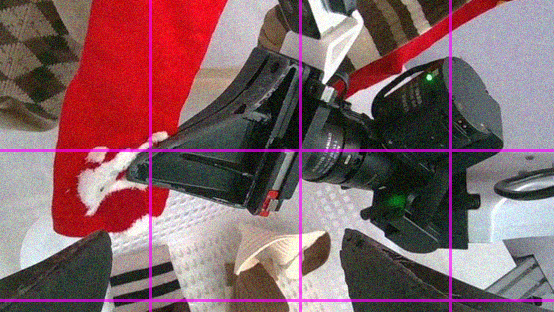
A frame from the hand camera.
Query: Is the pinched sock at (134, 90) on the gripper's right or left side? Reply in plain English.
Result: The pinched sock at (134, 90)? left.
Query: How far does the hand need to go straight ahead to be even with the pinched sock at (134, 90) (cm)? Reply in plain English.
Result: Roughly 9.1 centimeters ahead of the tips.
